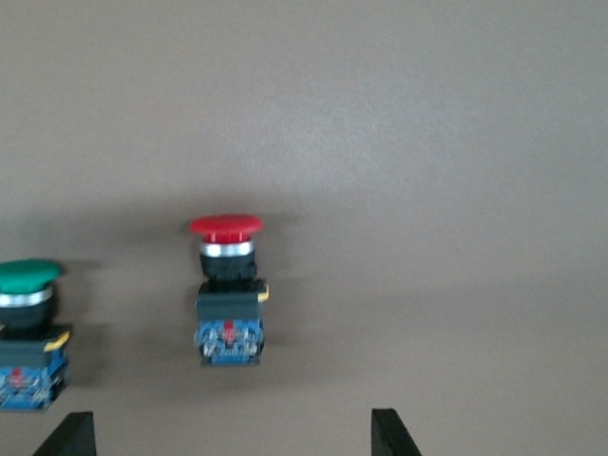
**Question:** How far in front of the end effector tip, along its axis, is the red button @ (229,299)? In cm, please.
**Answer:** About 9.5 cm.

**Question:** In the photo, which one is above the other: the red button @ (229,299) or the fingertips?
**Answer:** In the photo, the red button @ (229,299) is above the fingertips.

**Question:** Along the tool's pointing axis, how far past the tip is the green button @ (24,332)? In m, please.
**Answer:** Estimated 0.099 m.

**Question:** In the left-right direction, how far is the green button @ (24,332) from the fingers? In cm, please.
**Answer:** My estimate is 12.2 cm left.

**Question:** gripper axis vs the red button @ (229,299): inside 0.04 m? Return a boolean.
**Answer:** true

